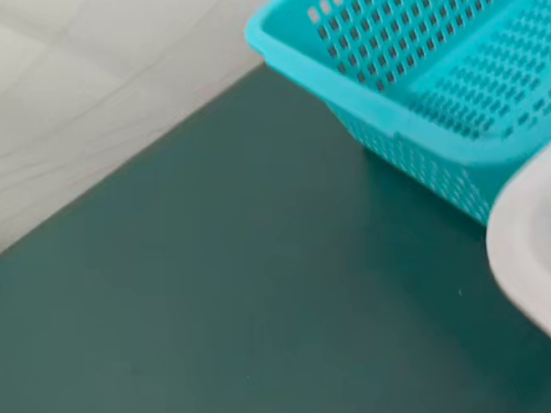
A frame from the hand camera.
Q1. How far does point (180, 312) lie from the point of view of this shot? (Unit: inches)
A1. Its depth is about 16.2 inches.

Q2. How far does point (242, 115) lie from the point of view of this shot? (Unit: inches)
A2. Estimated at 22.1 inches.

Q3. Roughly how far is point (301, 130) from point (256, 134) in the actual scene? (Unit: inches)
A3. Estimated: 1.9 inches.

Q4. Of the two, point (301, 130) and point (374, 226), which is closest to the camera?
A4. I'd say point (374, 226).

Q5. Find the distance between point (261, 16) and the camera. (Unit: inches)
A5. Roughly 16.0 inches.

